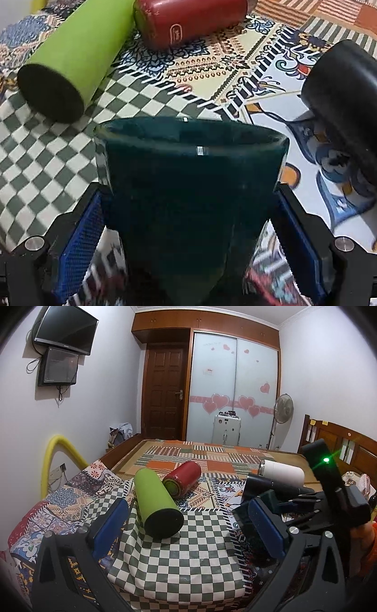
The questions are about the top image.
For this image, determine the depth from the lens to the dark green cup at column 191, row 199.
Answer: 8.4 cm.
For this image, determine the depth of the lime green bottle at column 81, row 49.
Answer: 19.5 cm.
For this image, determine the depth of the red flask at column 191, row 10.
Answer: 23.3 cm.
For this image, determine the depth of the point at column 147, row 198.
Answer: 8.8 cm.
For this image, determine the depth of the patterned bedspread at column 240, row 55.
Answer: 25.4 cm.
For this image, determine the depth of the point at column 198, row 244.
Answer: 9.2 cm.
